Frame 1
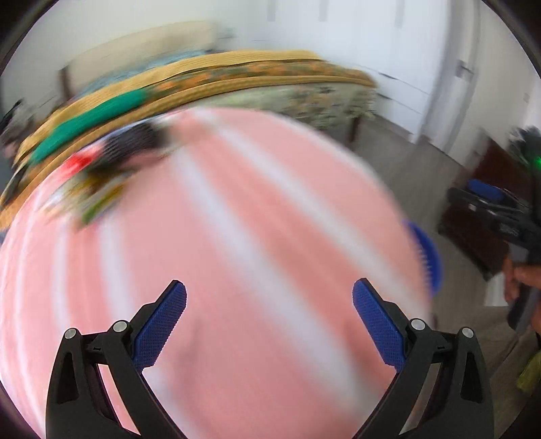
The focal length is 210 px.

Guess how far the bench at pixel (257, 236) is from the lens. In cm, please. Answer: It's 16.9 centimetres away.
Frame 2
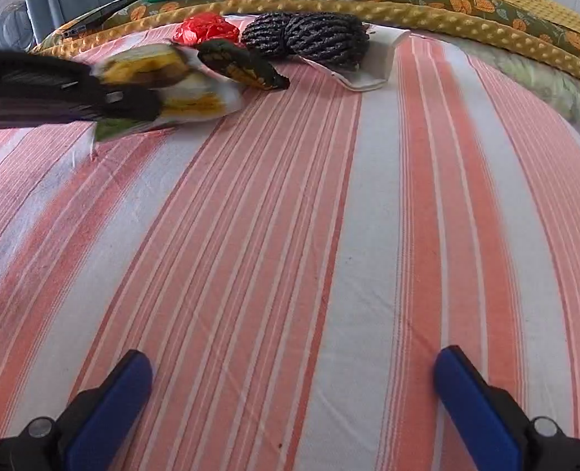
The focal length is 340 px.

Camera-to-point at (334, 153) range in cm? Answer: Looks like 18.2 centimetres.
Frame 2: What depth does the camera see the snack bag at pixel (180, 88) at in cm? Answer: Maybe 18.3 centimetres.
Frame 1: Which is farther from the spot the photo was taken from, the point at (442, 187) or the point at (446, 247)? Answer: The point at (442, 187) is the more distant one.
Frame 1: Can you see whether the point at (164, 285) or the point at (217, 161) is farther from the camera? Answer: The point at (217, 161).
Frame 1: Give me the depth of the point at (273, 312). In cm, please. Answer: Depth: 13.0 centimetres.
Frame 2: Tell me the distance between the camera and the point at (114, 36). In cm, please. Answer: Roughly 42.1 centimetres.
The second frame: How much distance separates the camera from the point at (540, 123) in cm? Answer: 22.2 centimetres or so.
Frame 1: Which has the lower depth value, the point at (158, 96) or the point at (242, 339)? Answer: That would be the point at (242, 339).
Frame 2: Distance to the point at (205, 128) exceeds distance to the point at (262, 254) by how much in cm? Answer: Roughly 6.4 centimetres farther from the camera.
